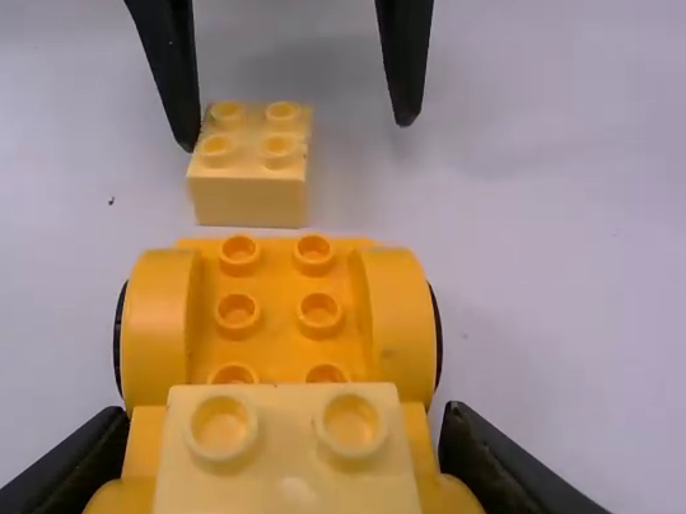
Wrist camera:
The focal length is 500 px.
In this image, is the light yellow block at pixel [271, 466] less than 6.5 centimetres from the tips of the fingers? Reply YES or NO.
YES

